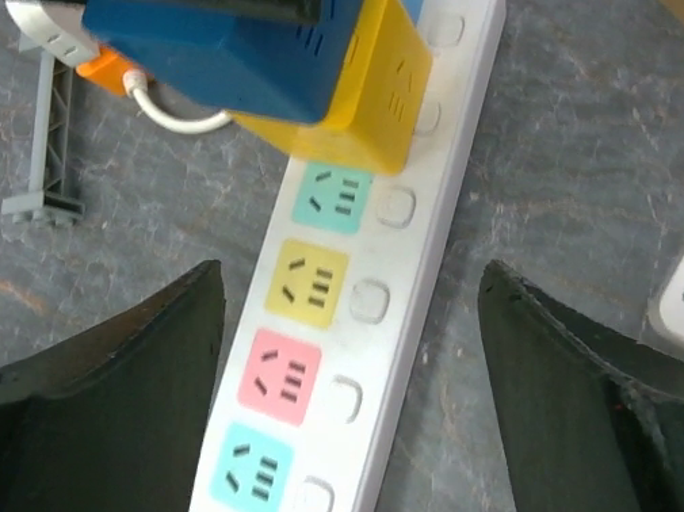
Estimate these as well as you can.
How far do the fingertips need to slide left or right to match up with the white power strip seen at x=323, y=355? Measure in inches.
0.5 inches to the left
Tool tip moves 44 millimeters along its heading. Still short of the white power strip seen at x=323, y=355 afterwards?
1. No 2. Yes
1
